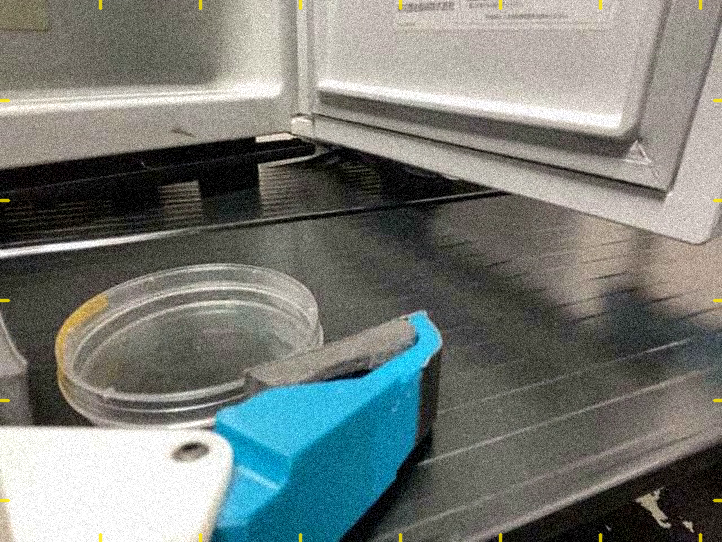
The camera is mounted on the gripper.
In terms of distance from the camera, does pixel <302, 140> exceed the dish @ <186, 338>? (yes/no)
yes

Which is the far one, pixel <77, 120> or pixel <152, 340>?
pixel <77, 120>

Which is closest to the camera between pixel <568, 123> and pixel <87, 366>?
pixel <87, 366>

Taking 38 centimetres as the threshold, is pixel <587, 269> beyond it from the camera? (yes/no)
no

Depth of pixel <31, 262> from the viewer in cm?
about 28.8 centimetres

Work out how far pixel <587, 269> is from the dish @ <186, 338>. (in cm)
about 22.2 centimetres

